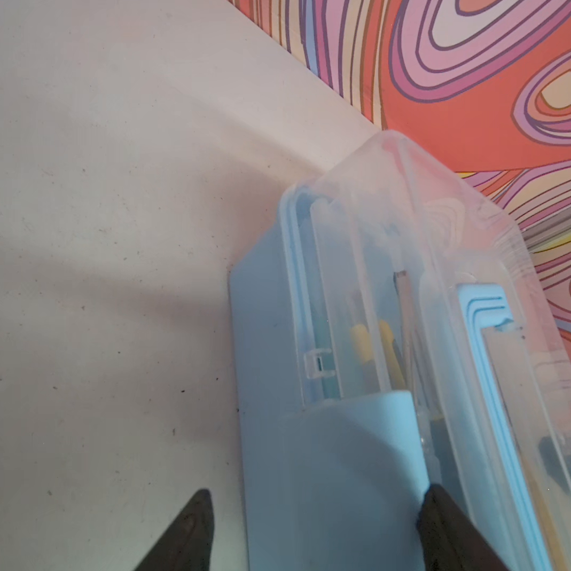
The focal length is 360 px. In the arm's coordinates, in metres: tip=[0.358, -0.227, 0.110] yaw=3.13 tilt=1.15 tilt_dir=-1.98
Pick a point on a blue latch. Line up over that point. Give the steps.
Blue latch: pixel (349, 479)
Going straight down, the gripper lands at: (164, 523)
Gap right in the picture: about 0.013 m
Gap up in the picture: about 0.009 m
Picture right, in the arm's axes = (cos(yaw), sin(yaw)) = (cos(3.13), sin(3.13)) = (-1.000, 0.012)
Picture up, in the arm's axes = (-sin(yaw), cos(yaw)) = (-0.012, -1.000)
Move = gap right * picture right + gap up * picture up = 0.013 * (-1.000, 0.012) + 0.009 * (-0.012, -1.000) = (-0.013, -0.009) m
New position = tip + move = (0.358, -0.227) + (-0.013, -0.009) = (0.345, -0.236) m
Distance to move = sqrt((-0.013)^2 + (-0.009)^2) = 0.016 m
Already lined up (within 0.02 m)? 0.016 < 0.02, so yes
